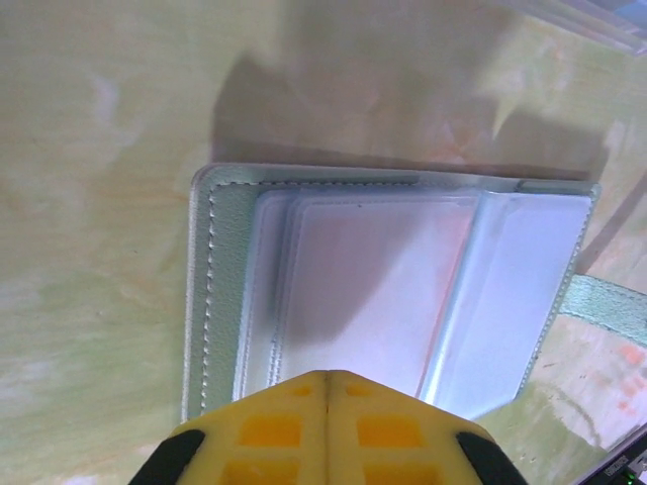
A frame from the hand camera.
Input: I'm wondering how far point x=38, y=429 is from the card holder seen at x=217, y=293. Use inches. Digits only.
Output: 1.7
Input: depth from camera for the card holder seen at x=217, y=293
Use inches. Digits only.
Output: 3.2
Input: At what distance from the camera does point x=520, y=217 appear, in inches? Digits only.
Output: 4.9
